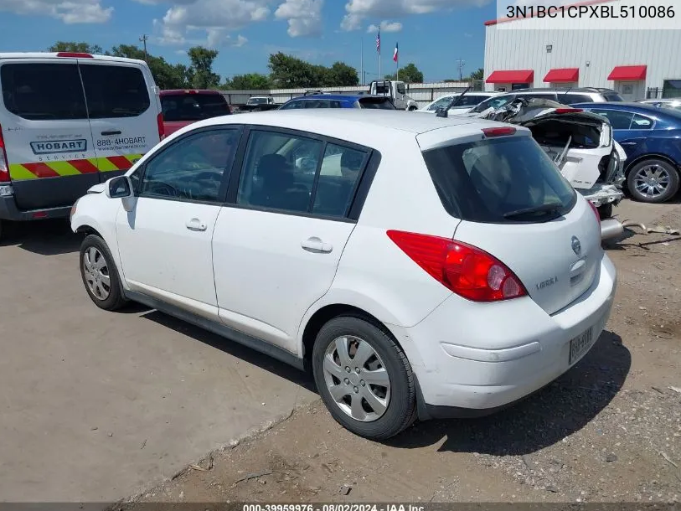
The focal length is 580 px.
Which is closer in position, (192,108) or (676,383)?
(676,383)

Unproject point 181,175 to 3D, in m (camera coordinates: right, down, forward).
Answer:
(-1.13, -0.57, 4.11)

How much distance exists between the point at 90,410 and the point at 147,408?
1.12 feet

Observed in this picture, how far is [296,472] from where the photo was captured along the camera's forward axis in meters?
3.00

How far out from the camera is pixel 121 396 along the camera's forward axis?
12.3ft

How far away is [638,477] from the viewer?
2.88m

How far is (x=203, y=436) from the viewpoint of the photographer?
3.31m

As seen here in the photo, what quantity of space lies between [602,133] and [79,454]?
6.96 meters

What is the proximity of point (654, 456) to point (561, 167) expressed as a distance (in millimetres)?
5050

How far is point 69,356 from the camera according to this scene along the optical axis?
4300 mm

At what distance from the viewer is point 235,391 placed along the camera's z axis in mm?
3785

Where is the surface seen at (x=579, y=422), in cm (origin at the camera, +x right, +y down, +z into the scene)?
(138, 97, 336)

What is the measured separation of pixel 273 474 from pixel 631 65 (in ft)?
126

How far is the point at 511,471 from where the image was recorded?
9.73 feet

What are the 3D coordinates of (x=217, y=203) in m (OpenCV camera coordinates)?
(-0.80, -0.33, 3.74)

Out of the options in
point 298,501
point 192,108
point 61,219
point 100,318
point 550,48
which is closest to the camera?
point 298,501

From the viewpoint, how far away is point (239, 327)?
147 inches

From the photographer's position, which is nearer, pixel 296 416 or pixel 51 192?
pixel 296 416

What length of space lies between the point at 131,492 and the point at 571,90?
15453mm

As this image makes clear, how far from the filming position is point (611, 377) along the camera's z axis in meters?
3.88

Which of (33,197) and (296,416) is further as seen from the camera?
(33,197)

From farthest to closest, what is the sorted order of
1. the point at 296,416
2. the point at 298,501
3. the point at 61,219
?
the point at 61,219 > the point at 296,416 > the point at 298,501

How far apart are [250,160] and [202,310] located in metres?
1.09
